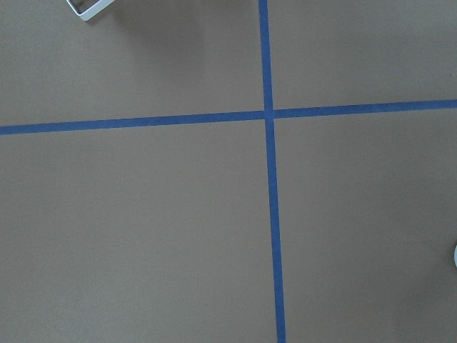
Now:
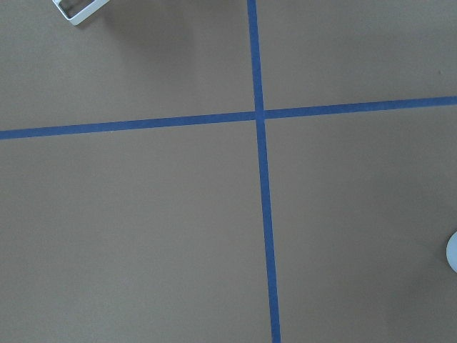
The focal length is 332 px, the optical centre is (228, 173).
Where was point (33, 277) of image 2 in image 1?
[38, 273]
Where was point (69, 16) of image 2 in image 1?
[79, 12]
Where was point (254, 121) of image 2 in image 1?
[263, 121]
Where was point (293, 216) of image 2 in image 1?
[300, 217]
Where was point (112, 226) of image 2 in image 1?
[119, 223]
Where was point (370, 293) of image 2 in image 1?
[376, 295]
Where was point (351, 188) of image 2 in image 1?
[360, 189]
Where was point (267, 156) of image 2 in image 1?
[275, 156]
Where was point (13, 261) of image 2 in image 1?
[19, 257]
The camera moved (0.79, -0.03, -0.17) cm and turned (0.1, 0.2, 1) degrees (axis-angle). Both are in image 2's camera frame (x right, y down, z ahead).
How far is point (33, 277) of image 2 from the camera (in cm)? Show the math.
In image 1: (38, 273)
Lens distortion: small
Without the rotation = (38, 273) rotated by (-0.1, -0.2, -1) degrees = (38, 277)
Disparity in x = 38 - 33 = 5 px, too small to triangulate
Depth by eye ≈ 38.8 cm
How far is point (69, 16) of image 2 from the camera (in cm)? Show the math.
In image 1: (79, 12)
Lens distortion: small
Without the rotation = (79, 12) rotated by (-0.1, -0.2, -1) degrees = (75, 15)
Disparity in x = 75 - 69 = 6 px, too small to triangulate
Depth by eye ≈ 37.9 cm
